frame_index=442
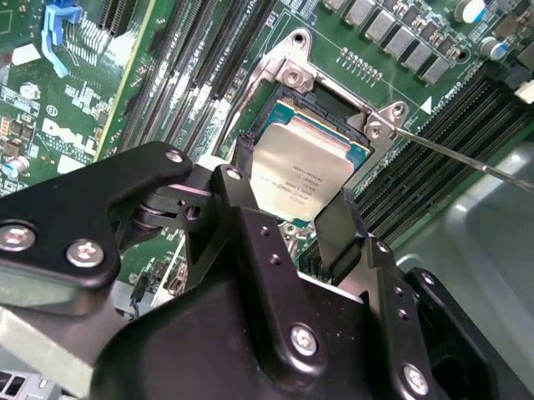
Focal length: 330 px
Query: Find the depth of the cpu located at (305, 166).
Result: 147 millimeters
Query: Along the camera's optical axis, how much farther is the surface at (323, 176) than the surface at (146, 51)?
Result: 29 millimeters
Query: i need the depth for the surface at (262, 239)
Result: 84 millimeters
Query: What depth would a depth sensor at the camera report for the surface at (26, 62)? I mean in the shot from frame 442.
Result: 143 millimeters
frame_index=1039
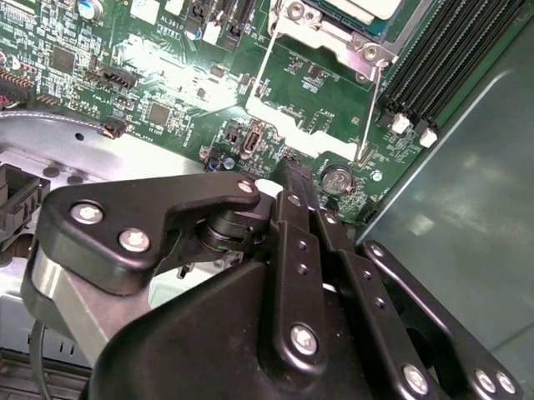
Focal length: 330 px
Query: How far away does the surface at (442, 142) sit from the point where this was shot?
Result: 205 millimeters
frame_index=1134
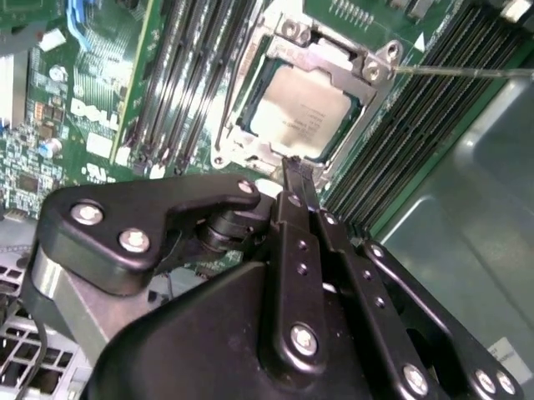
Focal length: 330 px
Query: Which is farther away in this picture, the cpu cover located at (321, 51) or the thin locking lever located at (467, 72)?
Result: the cpu cover
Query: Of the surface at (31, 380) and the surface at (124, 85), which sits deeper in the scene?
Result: the surface at (31, 380)
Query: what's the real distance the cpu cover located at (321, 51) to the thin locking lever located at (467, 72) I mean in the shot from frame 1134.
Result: 63 millimeters
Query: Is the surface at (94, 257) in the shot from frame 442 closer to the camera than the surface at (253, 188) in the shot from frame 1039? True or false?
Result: true
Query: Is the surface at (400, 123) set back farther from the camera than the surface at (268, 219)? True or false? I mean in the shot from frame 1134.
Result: true
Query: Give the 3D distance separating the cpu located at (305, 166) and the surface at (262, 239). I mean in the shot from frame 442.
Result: 70 millimeters
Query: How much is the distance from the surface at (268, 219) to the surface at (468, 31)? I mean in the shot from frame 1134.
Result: 135 millimeters
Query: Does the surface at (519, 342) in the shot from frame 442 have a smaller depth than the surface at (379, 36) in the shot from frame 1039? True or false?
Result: true
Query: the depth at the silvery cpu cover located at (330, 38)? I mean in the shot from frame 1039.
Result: 172 millimeters
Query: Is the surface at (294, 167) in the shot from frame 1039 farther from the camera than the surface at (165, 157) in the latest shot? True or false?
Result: false
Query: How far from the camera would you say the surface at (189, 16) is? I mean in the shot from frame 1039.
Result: 157 millimeters
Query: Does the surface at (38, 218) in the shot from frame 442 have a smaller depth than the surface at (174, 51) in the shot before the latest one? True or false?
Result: true
